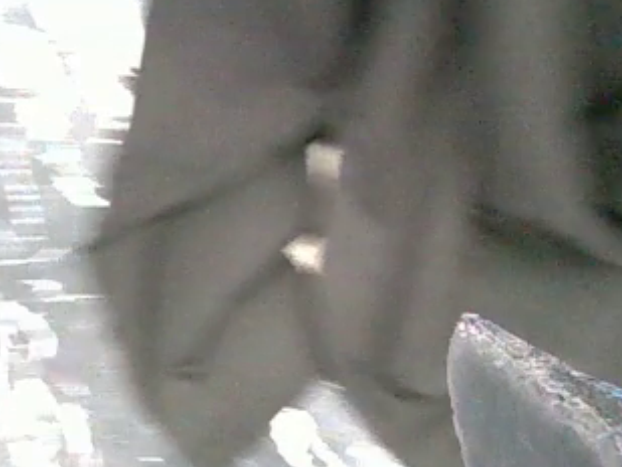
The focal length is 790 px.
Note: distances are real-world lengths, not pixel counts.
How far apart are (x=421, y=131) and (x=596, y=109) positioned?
9.0 cm

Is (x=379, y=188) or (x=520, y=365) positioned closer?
(x=520, y=365)

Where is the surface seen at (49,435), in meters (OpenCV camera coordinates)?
(-0.147, 0.114, 0.433)

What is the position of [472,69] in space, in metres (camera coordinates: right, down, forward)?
(0.075, -0.077, 0.379)

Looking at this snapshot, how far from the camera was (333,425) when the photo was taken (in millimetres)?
437

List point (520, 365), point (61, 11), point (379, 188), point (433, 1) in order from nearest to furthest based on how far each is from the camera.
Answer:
1. point (520, 365)
2. point (433, 1)
3. point (379, 188)
4. point (61, 11)

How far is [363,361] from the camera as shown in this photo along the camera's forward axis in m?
0.42

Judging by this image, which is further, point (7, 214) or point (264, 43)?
point (7, 214)

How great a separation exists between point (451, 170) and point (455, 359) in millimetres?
268

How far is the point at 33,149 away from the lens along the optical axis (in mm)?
441

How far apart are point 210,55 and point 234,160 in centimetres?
5.5

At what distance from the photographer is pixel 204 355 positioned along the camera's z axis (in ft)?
1.43

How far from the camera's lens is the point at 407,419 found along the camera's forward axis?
1.374 ft

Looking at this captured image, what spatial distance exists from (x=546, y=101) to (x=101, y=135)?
0.24 meters

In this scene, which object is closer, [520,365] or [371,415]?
[520,365]

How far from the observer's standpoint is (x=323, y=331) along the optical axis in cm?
41.7

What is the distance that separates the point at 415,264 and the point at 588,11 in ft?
0.47

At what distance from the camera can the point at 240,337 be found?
437mm

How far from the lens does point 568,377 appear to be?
110mm

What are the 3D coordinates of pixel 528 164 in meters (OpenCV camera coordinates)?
(0.101, -0.033, 0.383)

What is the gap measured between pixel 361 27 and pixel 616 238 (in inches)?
6.56

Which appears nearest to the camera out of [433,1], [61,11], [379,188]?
[433,1]

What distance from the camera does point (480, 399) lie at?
0.430 feet
